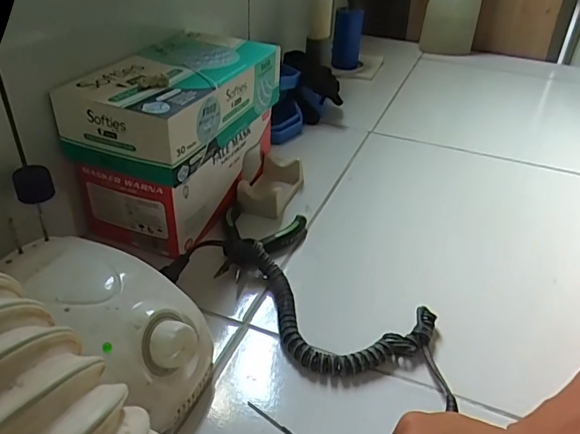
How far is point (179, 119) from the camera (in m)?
0.435
